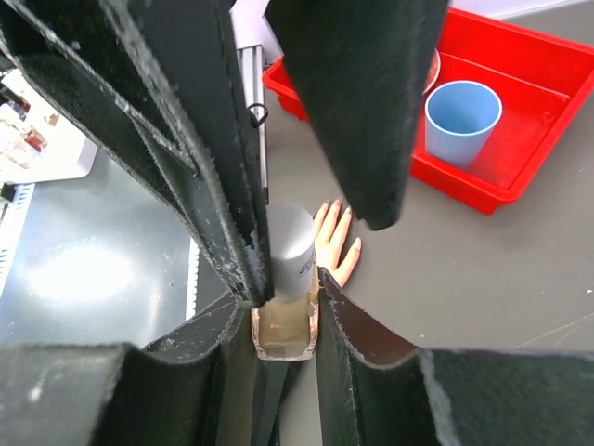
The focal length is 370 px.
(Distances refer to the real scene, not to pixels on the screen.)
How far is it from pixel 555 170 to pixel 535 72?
6.78 inches

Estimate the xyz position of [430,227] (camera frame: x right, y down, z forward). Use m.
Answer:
(0.191, 0.002, 0.520)

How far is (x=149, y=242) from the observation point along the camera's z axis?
59.8 cm

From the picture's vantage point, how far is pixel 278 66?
2.035 ft

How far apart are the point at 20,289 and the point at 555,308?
2.619 ft

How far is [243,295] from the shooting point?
86 mm

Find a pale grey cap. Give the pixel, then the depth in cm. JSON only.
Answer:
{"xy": [294, 243], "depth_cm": 8.3}

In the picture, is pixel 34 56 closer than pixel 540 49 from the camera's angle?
Yes

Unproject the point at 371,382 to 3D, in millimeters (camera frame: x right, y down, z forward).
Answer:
(10, 20, 46)

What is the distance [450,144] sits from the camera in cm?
44.8

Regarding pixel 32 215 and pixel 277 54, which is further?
pixel 277 54

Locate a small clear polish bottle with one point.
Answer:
(285,331)

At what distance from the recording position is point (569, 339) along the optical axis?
16.80 inches

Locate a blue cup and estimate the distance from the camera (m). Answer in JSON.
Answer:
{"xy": [461, 122], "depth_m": 0.495}

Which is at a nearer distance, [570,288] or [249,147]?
[249,147]

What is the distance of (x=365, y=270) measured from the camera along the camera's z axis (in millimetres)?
510

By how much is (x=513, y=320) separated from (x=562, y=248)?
0.401ft

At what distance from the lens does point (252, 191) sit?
0.07 m

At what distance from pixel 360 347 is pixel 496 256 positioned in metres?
0.48

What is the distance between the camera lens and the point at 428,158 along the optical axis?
48.3 cm
